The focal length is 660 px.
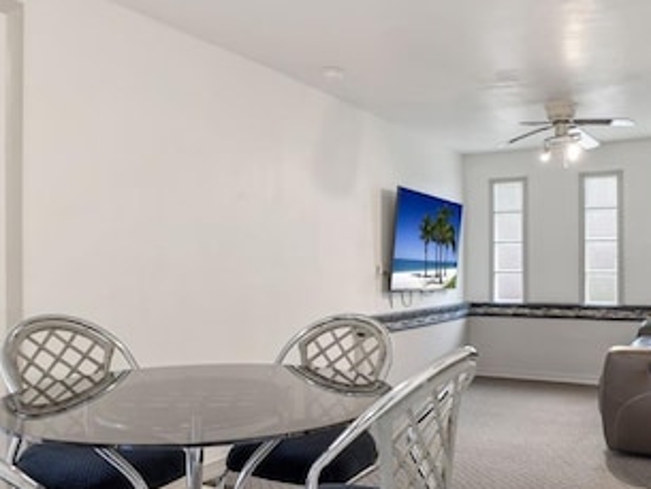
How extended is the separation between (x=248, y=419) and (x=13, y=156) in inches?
66.8

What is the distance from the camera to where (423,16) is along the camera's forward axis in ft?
10.6

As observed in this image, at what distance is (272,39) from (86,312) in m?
1.73

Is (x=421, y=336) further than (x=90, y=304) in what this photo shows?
Yes

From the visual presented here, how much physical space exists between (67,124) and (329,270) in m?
2.25

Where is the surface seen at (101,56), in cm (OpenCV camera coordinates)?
(-101, -85, 310)

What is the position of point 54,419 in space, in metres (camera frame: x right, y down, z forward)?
(-0.69, 0.45, 1.73)

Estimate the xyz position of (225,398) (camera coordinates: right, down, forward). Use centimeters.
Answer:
(-29, 46, 196)

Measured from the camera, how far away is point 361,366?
115 inches

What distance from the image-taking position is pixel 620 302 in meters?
6.29

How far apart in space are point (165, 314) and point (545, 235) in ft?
15.0

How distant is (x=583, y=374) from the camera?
6301mm

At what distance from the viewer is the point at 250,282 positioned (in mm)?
3954

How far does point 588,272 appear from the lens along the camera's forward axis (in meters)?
6.47

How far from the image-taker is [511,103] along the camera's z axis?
16.1 ft

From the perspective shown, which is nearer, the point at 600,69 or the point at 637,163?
the point at 600,69

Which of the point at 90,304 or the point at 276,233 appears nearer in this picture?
the point at 90,304

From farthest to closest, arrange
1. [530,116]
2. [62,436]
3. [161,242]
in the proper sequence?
[530,116]
[161,242]
[62,436]

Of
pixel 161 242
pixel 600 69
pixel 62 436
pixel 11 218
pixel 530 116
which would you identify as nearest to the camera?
pixel 62 436

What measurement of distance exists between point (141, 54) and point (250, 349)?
1717mm

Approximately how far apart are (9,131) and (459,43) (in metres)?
2.29

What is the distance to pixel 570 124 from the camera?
4.90 meters

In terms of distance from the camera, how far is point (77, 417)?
5.76ft
